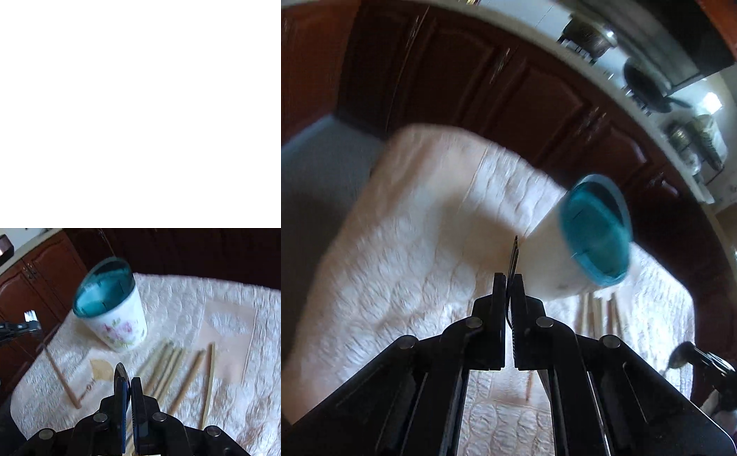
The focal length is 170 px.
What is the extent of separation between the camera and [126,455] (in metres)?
0.208

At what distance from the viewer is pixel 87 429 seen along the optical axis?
70 mm

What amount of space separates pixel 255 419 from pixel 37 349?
141.2 cm

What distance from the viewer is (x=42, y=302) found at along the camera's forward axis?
1.133m

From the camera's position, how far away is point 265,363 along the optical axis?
0.714 ft

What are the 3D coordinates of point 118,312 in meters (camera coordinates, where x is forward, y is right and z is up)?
(0.261, -0.033, 0.044)

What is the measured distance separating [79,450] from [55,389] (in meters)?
0.314

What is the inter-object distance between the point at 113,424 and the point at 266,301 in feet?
0.968

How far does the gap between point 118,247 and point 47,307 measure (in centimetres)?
69.3

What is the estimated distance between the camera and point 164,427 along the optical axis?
2.87 inches

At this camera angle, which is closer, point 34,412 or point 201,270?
point 34,412

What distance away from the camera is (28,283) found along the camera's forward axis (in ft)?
3.265

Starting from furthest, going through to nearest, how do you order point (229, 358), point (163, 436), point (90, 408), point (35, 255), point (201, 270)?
1. point (35, 255)
2. point (201, 270)
3. point (90, 408)
4. point (229, 358)
5. point (163, 436)

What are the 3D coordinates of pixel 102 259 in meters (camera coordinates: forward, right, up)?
(1.187, -0.277, 0.620)

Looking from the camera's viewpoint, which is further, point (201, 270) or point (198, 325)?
point (201, 270)

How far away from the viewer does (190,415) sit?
221 mm

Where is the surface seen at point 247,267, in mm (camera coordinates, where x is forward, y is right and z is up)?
(690, 543, 362)

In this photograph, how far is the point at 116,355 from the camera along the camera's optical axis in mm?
339

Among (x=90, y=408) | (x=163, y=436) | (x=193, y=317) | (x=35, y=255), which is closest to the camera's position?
(x=163, y=436)

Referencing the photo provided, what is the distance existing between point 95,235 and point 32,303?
0.664 m

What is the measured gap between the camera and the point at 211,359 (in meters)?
0.263

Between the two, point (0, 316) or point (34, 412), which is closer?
point (34, 412)

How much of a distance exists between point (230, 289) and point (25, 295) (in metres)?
1.240
